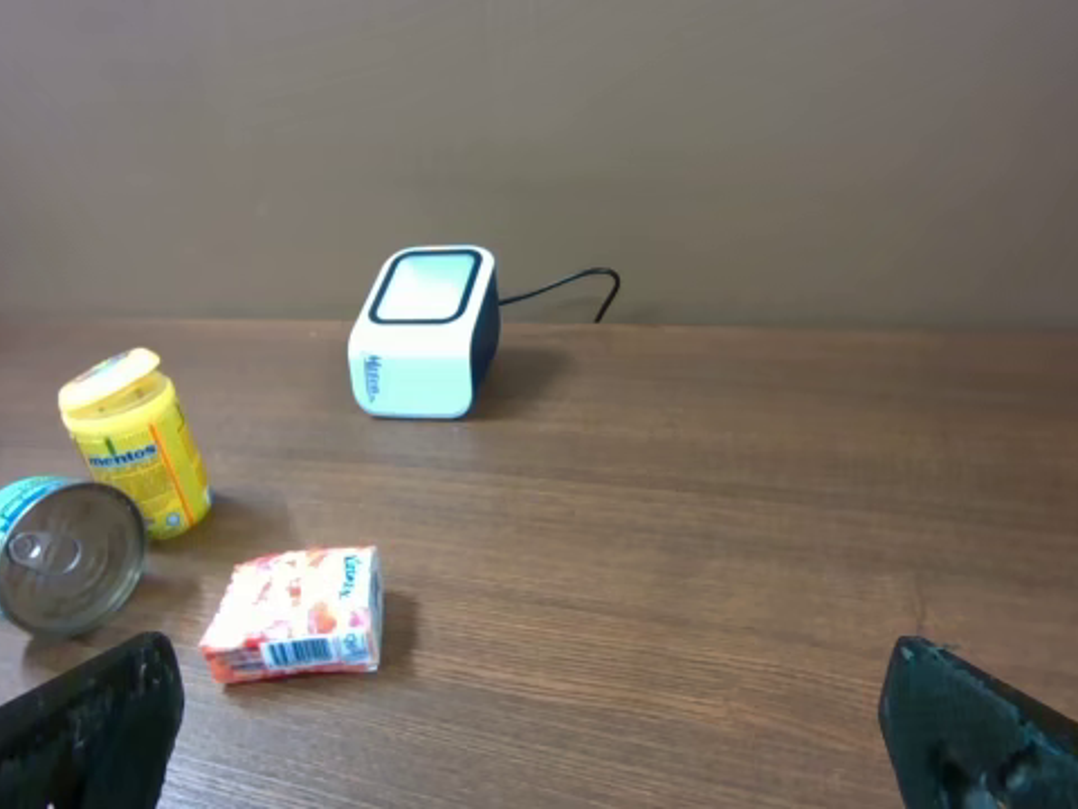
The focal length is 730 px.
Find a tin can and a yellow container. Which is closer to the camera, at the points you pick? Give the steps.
Tin can: pixel (52, 538), depth ≈ 33.7 cm
Yellow container: pixel (122, 414), depth ≈ 38.1 cm
Compare the depths: 33.7 < 38.1
Answer: tin can
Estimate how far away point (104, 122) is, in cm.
68.1
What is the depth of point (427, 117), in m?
0.601
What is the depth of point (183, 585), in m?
0.384
